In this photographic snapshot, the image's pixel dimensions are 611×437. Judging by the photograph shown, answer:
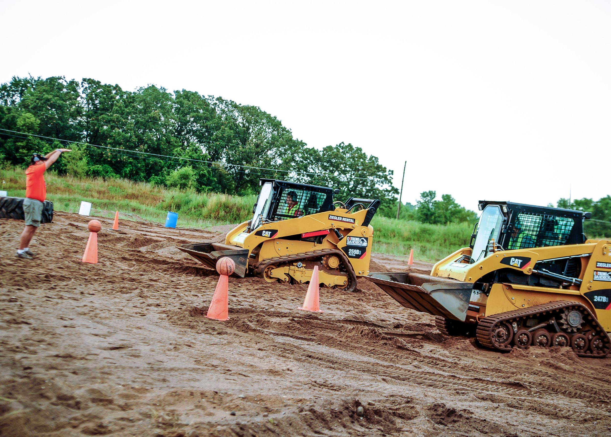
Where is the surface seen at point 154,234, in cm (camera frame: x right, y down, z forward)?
(-607, 63, 1919)

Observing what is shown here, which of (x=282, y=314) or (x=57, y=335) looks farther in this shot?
(x=282, y=314)

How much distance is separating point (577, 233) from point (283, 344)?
18.7 ft

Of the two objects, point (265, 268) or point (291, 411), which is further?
point (265, 268)

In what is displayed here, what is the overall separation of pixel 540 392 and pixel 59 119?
130 ft

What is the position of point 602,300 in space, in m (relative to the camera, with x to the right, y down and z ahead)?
(5.09, 1.40, 8.19)

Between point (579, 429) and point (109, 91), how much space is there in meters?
41.2

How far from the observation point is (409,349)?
7000 millimetres

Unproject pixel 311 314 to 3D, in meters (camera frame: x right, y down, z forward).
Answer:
(0.10, 1.70, 8.48)

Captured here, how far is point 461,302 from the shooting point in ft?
24.6

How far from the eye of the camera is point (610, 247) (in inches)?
324

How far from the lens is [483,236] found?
8.65 metres

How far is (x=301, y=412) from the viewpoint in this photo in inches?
150

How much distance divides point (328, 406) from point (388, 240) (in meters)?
30.1

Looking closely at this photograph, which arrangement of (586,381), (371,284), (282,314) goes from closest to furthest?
(586,381) < (282,314) < (371,284)

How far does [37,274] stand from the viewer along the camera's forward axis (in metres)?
7.43

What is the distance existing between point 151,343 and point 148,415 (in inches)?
72.0

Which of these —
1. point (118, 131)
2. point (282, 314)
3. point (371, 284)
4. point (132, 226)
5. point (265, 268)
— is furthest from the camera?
point (118, 131)

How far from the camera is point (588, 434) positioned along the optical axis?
4.38m

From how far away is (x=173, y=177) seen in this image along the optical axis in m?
35.8

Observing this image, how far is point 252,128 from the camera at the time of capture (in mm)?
42750

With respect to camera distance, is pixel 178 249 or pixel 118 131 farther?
pixel 118 131

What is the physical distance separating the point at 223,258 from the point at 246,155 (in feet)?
115
